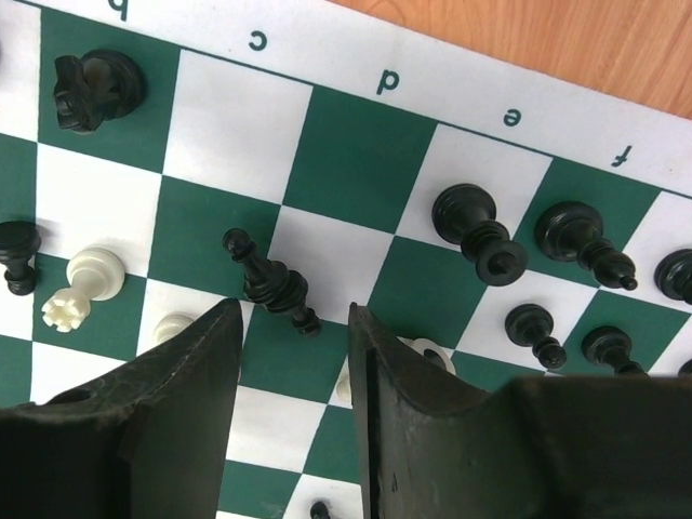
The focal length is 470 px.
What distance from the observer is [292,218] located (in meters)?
0.145

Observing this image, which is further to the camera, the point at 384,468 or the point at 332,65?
the point at 332,65

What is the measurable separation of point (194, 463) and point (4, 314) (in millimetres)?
112

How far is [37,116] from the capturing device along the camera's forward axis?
0.411 feet

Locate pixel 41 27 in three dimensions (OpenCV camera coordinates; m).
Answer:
(-0.081, -0.062, 0.116)

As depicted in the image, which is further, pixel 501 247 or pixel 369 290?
pixel 369 290

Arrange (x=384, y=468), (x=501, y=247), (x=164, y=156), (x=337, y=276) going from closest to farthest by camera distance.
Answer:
(x=384, y=468) < (x=501, y=247) < (x=164, y=156) < (x=337, y=276)

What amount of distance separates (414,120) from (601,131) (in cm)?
5.5

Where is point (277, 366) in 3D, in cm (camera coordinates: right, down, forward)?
(-2.5, 3.9, 16.9)

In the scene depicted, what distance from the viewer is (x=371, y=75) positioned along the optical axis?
12.8 cm

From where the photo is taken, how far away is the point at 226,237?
0.438ft

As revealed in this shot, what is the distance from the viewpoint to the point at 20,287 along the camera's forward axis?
0.141 meters

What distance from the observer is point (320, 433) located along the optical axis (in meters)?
0.185

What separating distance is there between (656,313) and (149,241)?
175mm

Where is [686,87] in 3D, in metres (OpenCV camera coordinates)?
(0.096, -0.049, 0.137)

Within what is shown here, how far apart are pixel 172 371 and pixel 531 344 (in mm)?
119

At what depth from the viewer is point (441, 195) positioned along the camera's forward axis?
0.468 ft

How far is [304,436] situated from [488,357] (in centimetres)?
7.8

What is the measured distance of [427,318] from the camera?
0.539ft

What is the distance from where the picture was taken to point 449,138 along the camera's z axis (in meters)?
0.137

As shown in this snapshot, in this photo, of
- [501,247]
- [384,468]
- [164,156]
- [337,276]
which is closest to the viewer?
[384,468]

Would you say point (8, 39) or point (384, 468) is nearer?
point (384, 468)

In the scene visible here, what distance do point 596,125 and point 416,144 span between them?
0.170 ft
